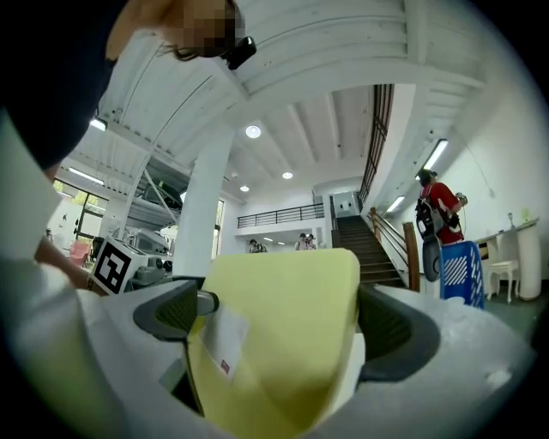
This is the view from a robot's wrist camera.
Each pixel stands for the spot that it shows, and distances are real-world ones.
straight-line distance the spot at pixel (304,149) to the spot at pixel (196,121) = 624.9 centimetres
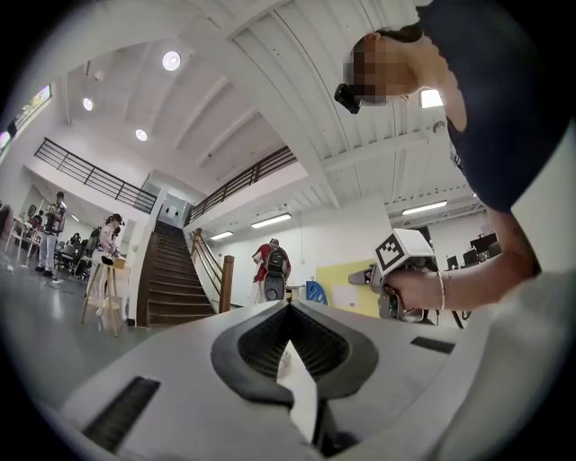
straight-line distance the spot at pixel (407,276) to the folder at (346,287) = 17.0 centimetres
